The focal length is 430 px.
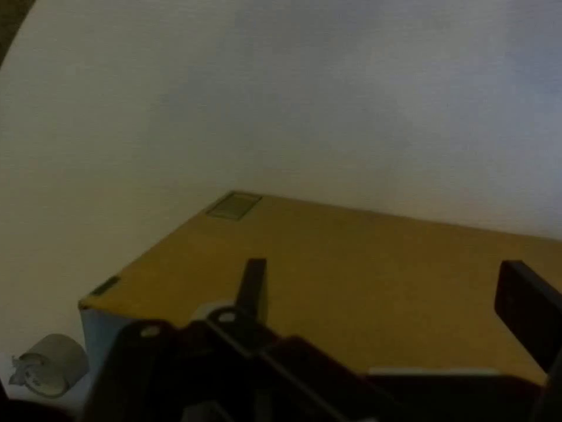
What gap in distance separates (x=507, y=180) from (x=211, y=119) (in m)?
0.339

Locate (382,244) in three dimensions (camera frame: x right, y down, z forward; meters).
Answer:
(0.099, 0.032, 0.415)

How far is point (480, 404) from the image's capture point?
84 mm

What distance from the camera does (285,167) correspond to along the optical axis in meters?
0.511

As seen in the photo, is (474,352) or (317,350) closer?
(317,350)

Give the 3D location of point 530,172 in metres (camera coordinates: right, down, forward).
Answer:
(0.258, -0.040, 0.432)

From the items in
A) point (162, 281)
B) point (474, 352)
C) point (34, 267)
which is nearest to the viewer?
point (474, 352)

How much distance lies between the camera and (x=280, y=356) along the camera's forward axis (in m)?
0.091

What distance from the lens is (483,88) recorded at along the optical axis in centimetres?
41.2

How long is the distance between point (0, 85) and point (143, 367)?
2.116ft

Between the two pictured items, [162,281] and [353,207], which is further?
[353,207]

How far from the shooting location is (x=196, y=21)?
19.03 inches

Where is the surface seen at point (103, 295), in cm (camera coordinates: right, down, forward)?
(-12.3, 5.9, 30.7)

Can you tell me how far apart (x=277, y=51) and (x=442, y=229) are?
261mm

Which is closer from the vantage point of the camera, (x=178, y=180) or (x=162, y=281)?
(x=162, y=281)

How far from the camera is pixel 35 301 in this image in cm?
71.3

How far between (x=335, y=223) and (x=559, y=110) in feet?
0.799

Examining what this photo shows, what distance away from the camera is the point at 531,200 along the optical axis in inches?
17.36

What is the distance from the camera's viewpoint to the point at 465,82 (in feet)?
1.365

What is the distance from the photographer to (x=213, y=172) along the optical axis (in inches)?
21.38

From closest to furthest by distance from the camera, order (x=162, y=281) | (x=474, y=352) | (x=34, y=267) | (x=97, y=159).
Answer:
(x=474, y=352) → (x=162, y=281) → (x=97, y=159) → (x=34, y=267)

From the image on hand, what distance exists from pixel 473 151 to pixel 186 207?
1.169 feet

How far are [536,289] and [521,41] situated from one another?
0.343m
